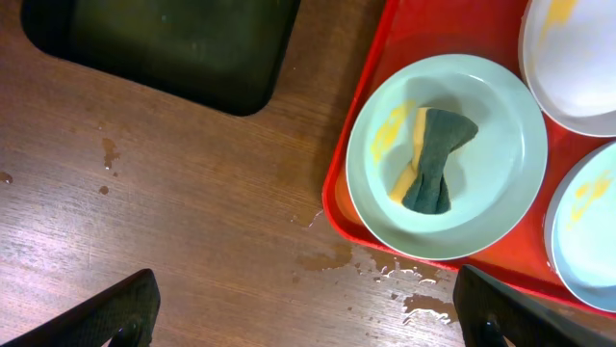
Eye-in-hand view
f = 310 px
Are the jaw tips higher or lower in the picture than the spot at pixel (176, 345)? higher
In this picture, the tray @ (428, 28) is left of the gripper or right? right
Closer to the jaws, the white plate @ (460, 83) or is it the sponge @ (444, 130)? sponge
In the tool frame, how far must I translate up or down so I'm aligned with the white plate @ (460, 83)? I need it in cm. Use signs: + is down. -2.1
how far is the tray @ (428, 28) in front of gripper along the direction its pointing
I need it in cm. 24.1
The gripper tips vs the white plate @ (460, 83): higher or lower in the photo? lower
